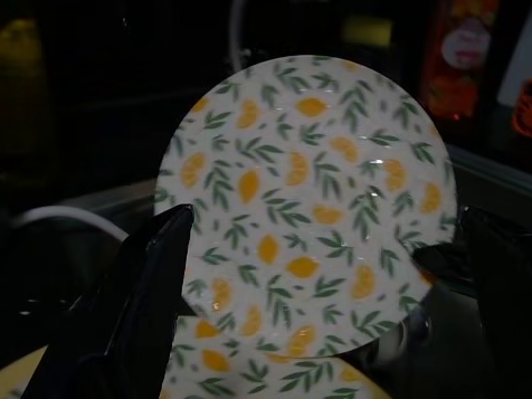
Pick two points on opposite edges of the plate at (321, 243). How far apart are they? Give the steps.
Real size ≈ 18.0 cm
Edge pixels: (262, 63), (355, 346)
Size in pixels = √((355 - 262)² + (346 - 63)²) = 298 px
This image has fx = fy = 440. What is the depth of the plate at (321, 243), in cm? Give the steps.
Depth = focal length · real size / size in pixels = 440 · 18.0 / 298 = 26.6 cm
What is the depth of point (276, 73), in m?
0.282
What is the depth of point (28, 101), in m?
0.408
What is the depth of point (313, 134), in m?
0.278
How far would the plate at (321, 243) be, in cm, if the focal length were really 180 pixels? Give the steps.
Depth = focal length · real size / size in pixels = 180 · 18.0 / 298 = 10.9 cm
